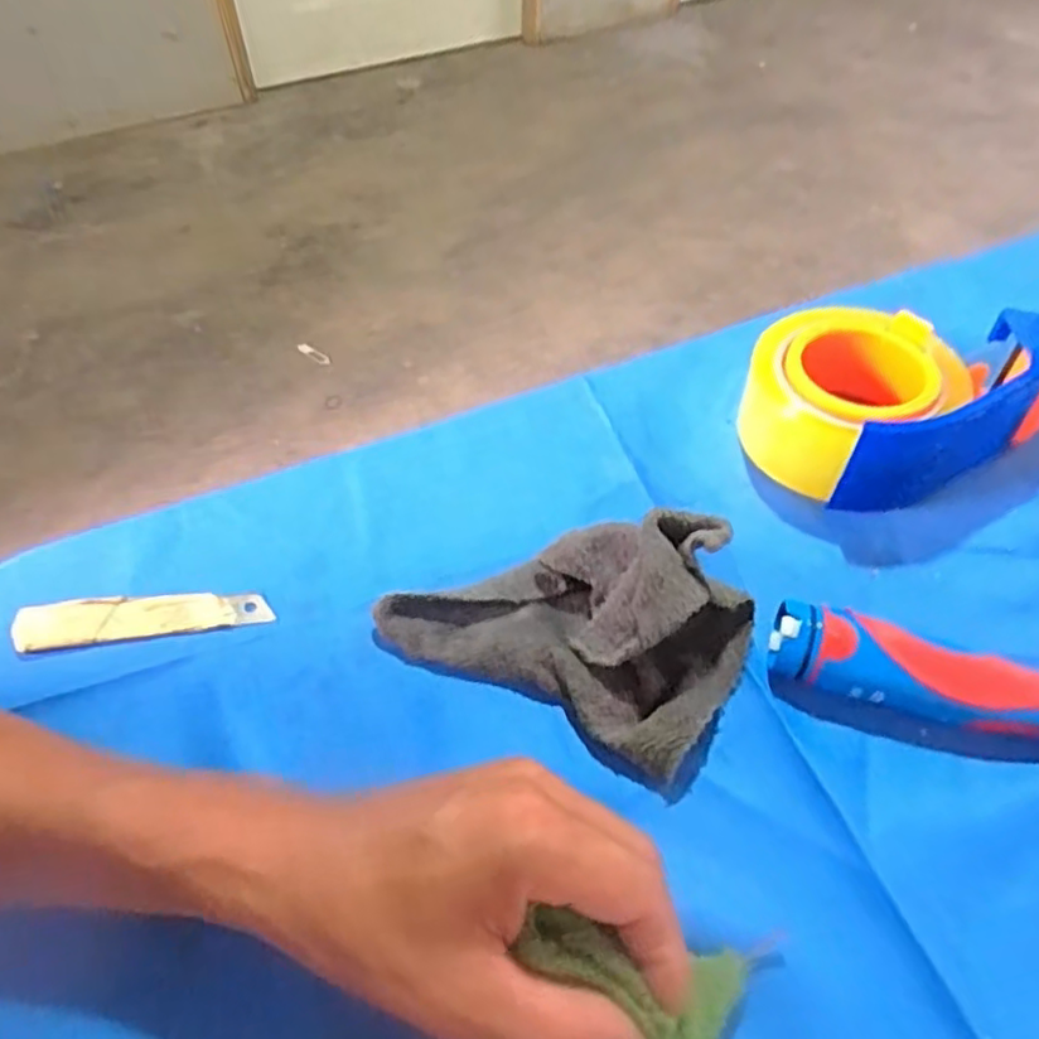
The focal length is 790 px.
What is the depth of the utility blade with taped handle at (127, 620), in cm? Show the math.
Endpoints: (9, 632), (266, 601)
Physical span ≈ 12.2 cm
Span in pixels = √((266 − 9)² + (632 − 601)²) = 259 px
Distance = focal length × physical span / span in pixels = 790 × 12.2 / 259 = 37.2 cm
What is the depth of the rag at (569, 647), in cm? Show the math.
Endpoints: (379, 598), (700, 766)
Physical span ≈ 15.7 cm
Span in pixels = √((700 − 379)² + (766 − 598)²) = 362 px
Distance = focal length × physical span / span in pixels = 790 × 15.7 / 362 = 34.3 cm
